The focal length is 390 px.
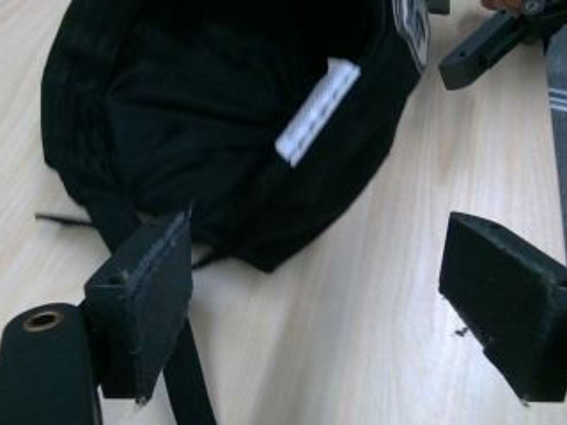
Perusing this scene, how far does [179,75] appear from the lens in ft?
0.826

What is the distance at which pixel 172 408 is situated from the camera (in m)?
0.163

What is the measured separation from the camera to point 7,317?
187 mm

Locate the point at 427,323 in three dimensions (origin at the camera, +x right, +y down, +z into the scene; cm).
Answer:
(7.1, 5.4, 18.8)

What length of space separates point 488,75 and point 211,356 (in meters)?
0.267

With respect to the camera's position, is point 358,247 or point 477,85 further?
point 477,85

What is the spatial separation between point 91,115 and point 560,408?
289mm

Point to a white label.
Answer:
(316, 110)

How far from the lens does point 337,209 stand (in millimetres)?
185

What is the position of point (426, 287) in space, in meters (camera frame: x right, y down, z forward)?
(0.073, 0.039, 0.197)

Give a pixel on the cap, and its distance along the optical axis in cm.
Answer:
(229, 133), 23.8 cm

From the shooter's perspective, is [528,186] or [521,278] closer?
[521,278]

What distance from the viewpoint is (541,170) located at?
0.775ft

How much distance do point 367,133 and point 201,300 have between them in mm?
115

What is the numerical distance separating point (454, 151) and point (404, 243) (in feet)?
0.253

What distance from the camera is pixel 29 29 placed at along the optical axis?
0.303 meters

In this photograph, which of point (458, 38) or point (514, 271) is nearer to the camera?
point (514, 271)

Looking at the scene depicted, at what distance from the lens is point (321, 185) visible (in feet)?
0.575

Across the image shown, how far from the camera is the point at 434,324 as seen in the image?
0.187 metres
